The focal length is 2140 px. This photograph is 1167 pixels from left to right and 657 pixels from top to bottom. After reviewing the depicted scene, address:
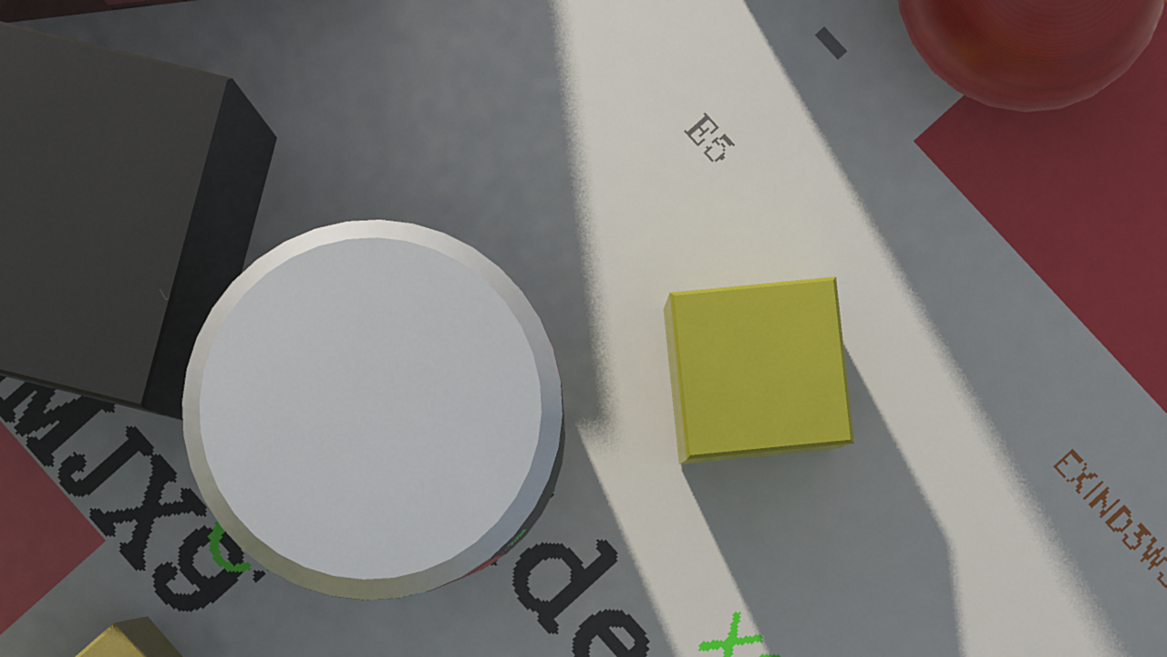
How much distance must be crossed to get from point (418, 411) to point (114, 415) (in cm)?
13.7

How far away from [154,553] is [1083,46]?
0.818 ft

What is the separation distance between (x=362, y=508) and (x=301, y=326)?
3.7 centimetres

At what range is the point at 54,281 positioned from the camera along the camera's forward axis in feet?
1.49

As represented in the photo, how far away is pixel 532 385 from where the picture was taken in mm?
413

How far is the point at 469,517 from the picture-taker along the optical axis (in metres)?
0.41

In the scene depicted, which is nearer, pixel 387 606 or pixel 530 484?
pixel 530 484

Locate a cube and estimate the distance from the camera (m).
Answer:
[758,370], 0.486 m

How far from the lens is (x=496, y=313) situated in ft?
1.36

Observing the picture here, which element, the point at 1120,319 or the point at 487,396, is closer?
the point at 487,396

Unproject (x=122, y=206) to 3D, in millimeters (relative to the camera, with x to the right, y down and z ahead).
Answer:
(-98, -26, 456)

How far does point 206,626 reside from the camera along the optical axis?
0.52m

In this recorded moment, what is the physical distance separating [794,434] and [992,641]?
80mm

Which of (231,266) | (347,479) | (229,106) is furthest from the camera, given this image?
(231,266)

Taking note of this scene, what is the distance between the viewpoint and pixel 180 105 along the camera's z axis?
458mm

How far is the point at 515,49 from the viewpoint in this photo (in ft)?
1.74

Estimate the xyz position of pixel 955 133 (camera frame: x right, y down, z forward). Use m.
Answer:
(0.092, -0.048, 0.530)

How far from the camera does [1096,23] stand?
47.9 centimetres
